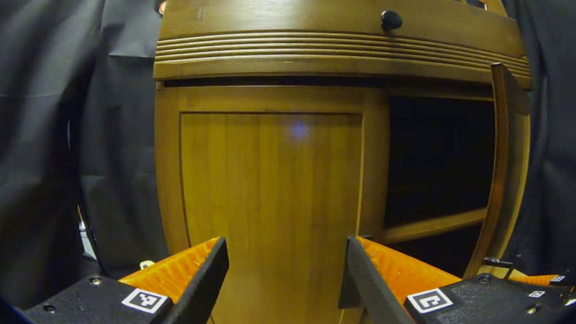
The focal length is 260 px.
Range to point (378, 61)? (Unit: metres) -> 0.241
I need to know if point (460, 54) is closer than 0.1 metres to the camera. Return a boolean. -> false
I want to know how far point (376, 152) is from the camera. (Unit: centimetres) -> 27.1
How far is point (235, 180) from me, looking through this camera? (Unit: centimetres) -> 27.6
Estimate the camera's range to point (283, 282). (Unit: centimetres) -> 31.1
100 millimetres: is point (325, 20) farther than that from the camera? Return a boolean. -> true
